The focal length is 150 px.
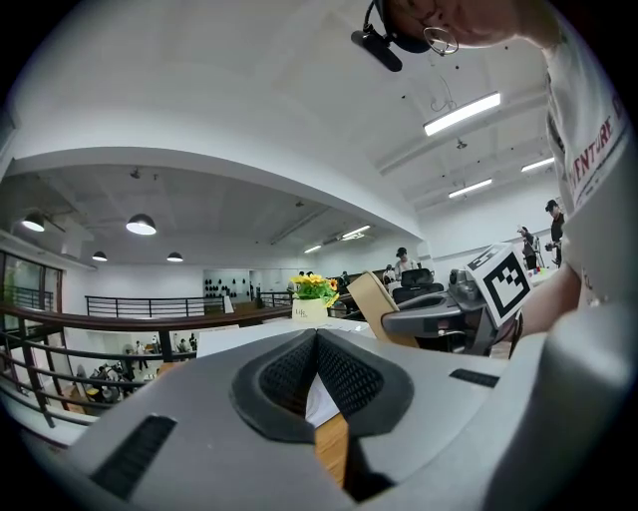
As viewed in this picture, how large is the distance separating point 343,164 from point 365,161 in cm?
104.1

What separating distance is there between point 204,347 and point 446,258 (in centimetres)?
639.9

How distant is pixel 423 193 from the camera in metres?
4.089

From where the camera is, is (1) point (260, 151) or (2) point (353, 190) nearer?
(1) point (260, 151)

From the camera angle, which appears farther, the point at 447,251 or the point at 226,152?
the point at 447,251

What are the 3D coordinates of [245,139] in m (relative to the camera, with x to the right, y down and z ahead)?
(-0.667, -1.091, 1.120)

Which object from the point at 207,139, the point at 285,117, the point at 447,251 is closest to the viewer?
the point at 207,139

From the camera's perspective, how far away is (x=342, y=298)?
5.275ft

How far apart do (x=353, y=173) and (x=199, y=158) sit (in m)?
2.124

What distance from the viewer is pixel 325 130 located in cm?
207.7

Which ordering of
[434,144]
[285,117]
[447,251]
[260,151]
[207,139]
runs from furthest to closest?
[447,251], [434,144], [285,117], [260,151], [207,139]

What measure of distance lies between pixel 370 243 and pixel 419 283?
4892mm

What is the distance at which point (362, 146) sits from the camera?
2.641m

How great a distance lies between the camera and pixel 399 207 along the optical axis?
11.239ft

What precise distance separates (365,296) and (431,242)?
5.962 metres

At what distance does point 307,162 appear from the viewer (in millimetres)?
1583

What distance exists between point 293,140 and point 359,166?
1.461 meters

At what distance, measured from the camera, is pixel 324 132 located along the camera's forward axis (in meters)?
2.037

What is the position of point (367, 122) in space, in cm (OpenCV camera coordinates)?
(90.2, -240.9, 210.7)

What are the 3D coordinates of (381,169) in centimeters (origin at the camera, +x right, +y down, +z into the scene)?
(146.6, -198.8, 301.6)

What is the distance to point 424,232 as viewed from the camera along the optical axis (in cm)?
473.4

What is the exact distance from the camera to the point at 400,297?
141.0 centimetres

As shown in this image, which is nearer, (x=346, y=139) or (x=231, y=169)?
(x=231, y=169)
